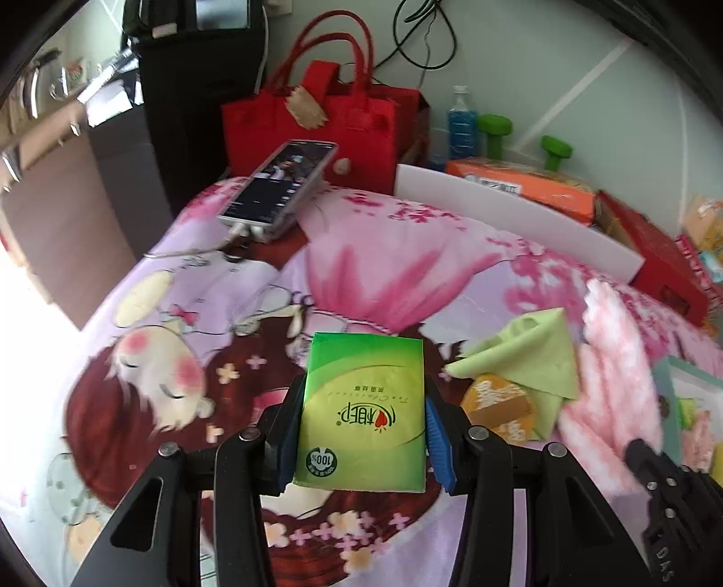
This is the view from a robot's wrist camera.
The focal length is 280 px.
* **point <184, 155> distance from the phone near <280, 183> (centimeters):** 24.9
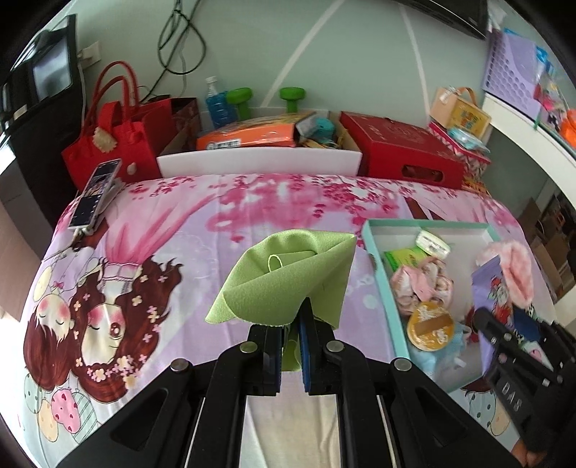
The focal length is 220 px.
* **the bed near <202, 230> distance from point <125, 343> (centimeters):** 18.0
